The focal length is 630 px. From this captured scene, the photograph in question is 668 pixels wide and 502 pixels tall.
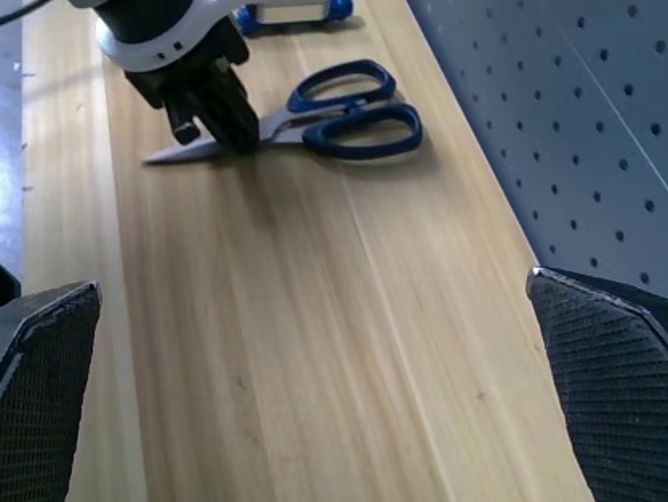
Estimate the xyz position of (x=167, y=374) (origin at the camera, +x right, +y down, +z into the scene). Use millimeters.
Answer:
(-85, 62, 311)

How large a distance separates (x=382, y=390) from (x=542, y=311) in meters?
0.23

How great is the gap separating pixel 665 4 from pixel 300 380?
23.2 cm

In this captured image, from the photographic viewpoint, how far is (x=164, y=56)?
0.972 ft

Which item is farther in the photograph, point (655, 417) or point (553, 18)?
point (553, 18)

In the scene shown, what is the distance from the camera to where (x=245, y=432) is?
0.30m

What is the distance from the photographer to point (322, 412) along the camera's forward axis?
1.028ft

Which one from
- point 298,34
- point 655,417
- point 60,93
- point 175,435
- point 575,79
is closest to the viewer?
point 655,417

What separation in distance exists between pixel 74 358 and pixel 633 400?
74 millimetres

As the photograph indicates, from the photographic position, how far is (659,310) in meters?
0.08

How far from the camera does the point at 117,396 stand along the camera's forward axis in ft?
0.99

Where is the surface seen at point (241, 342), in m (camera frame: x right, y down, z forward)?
(-0.049, 0.048, 0.327)

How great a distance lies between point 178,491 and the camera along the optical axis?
282 millimetres

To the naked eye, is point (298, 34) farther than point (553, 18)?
Yes

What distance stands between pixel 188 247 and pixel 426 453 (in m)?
0.17

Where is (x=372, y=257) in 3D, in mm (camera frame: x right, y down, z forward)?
(21, 4, 369)

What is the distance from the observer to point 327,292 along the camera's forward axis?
0.35 metres

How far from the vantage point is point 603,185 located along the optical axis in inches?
13.03

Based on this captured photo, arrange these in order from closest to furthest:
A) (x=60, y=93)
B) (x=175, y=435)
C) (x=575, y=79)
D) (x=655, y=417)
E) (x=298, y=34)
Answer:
(x=655, y=417) < (x=175, y=435) < (x=575, y=79) < (x=60, y=93) < (x=298, y=34)

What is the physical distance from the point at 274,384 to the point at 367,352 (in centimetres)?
5.3

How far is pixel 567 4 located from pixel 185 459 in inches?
11.75

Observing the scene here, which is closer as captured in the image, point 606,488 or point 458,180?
point 606,488

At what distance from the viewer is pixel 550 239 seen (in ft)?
1.24
